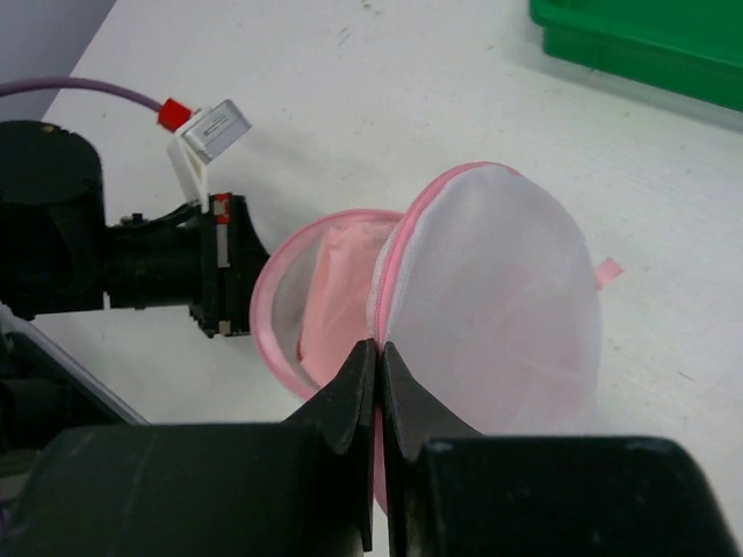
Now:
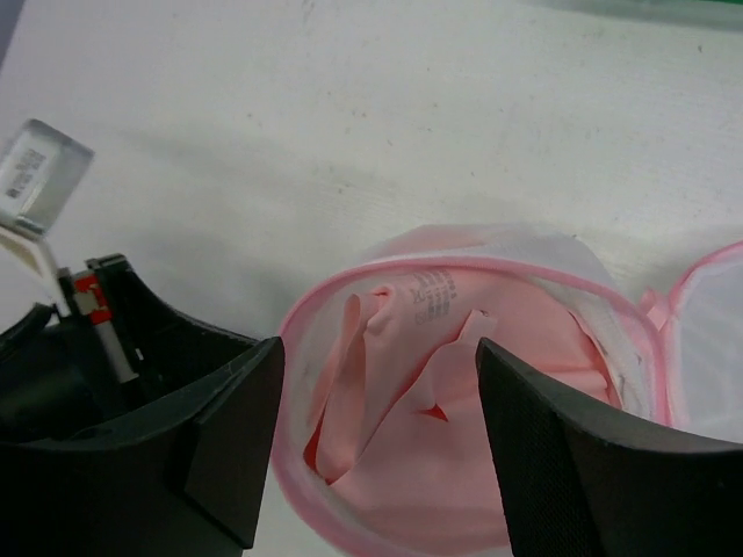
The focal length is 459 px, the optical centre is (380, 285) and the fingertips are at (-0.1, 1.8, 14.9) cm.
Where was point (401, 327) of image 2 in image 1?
[351, 247]
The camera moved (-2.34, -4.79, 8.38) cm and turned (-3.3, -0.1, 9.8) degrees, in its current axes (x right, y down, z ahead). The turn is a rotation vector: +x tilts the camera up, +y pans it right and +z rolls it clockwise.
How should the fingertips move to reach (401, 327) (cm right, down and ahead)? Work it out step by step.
Match in image 1: (351, 247)
Lens distortion: small
With the camera's turn undone = (351, 247) rotated by (3.3, 0.1, -9.8) degrees = (343, 226)
Disparity in y = 226 − 327 = -101 px
Pixels from centre = 226 − 285 = -59 px
Depth = (focal length × move down − pixels from centre × move ahead) / disparity = (459 × (-4.79) − (-59) × 8.38) / (-101) = (-2198.61 − (-494.42)) / (-101) = -1704.19 / (-101) = 16.9 cm
Right of the camera = (x − centre x) × depth / focal length = (401 − 380) × 16.9 / 459 = 0.8 cm
Down from the camera = (y − centre y) × depth / focal length = (327 − 285) × 16.9 / 459 = 1.5 cm
From the fingertips = (right, down, depth) − fingertips = (0.8, 1.5, 16.9) − (-0.1, 1.8, 14.9) = (0.9, -0.3, 2.0) cm
Would closing now pinch that exact spot? maybe
